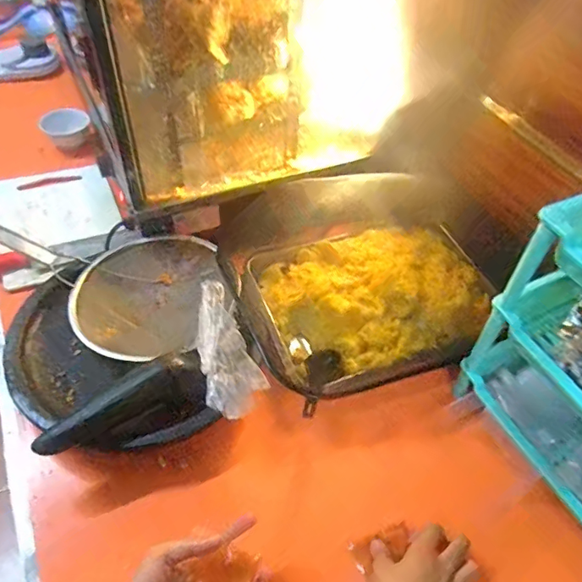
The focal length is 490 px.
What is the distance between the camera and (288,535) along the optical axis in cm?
59.2

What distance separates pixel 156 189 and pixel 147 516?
1.517 ft

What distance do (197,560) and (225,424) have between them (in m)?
0.174

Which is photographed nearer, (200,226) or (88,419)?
(88,419)

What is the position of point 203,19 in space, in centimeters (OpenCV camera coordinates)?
(-11.1, -34.4, 62.4)

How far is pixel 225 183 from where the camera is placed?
80.8 cm

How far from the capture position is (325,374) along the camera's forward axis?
2.355 feet

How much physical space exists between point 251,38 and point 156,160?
218 millimetres

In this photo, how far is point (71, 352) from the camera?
68.6 centimetres

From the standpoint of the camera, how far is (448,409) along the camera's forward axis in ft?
2.189

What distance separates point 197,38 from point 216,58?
1.74 inches

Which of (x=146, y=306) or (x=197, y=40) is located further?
(x=146, y=306)

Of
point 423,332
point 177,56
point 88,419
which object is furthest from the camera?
point 423,332

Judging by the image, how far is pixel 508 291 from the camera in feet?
1.852

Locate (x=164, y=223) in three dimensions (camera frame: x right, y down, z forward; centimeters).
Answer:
(-20.5, -10.9, 80.0)

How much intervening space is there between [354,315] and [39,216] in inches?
26.88

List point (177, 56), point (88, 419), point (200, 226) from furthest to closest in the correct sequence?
point (200, 226)
point (177, 56)
point (88, 419)

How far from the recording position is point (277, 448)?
62.5 cm

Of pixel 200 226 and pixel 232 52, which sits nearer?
pixel 232 52

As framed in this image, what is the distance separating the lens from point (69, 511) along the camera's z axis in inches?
23.67

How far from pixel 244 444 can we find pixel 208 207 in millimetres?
390

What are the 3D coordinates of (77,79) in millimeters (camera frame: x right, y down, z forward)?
(-568, -561, 1312)

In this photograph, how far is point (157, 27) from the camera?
632mm
